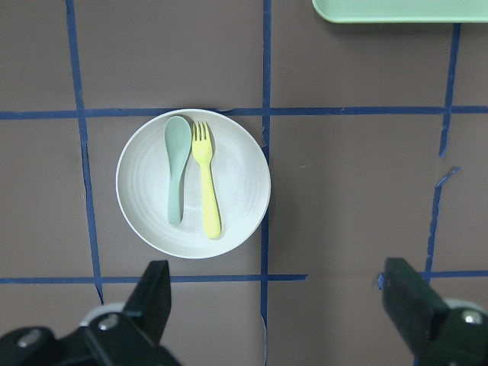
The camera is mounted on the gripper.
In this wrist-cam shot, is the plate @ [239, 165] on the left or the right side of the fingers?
left
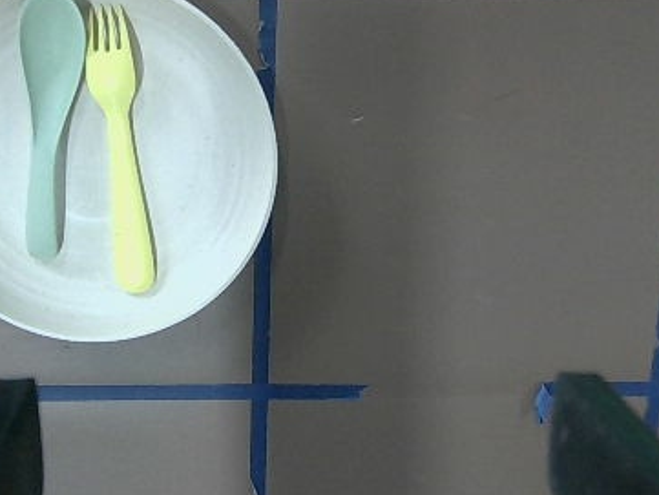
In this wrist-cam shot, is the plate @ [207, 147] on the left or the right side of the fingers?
left
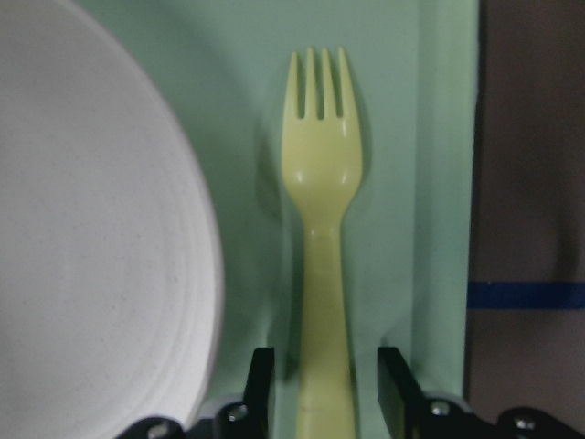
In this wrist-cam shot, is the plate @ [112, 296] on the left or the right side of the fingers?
left
